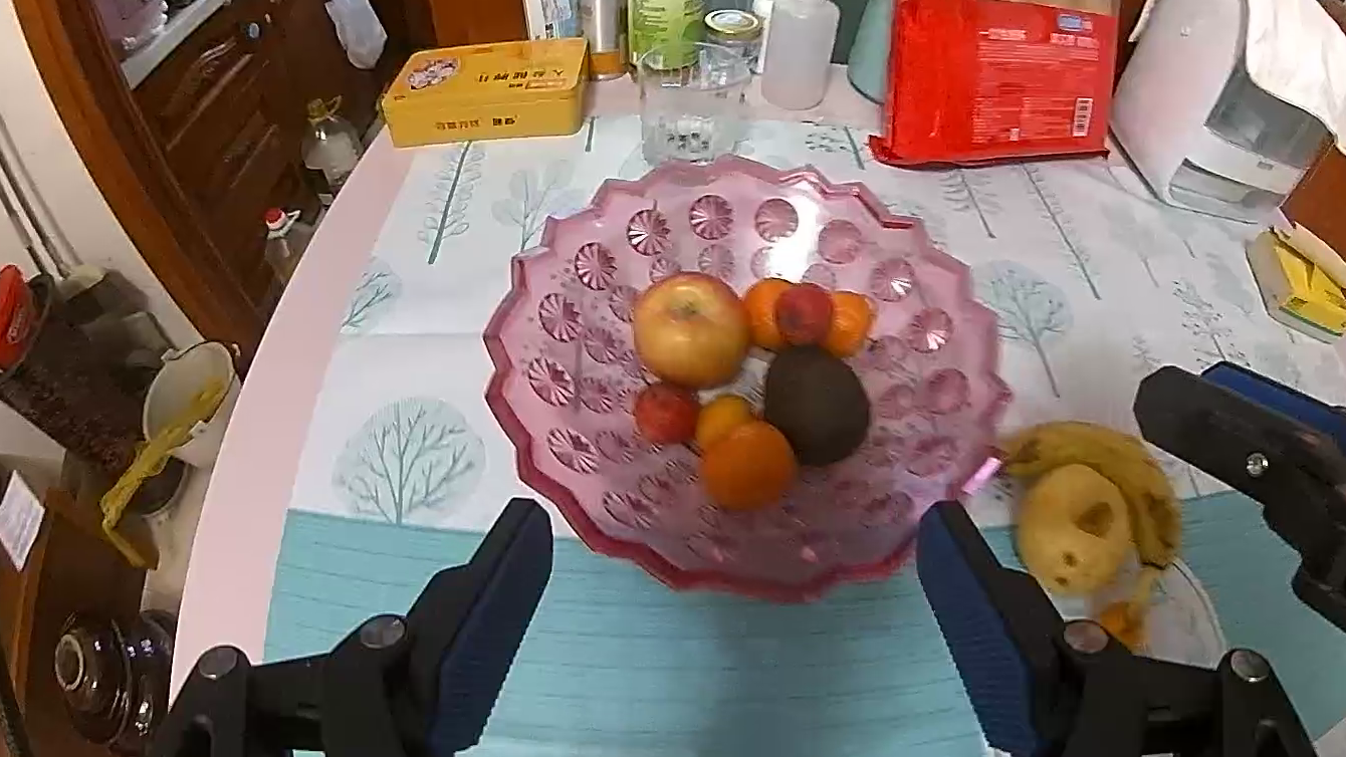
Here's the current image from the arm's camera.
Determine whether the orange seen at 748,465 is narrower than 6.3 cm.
yes

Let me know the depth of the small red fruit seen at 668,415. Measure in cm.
32.1 cm

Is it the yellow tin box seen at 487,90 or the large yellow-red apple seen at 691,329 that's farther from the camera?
the yellow tin box

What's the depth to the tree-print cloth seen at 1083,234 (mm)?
498 mm

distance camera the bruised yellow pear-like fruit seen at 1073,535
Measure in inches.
10.9 in

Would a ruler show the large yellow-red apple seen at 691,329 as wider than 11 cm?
no

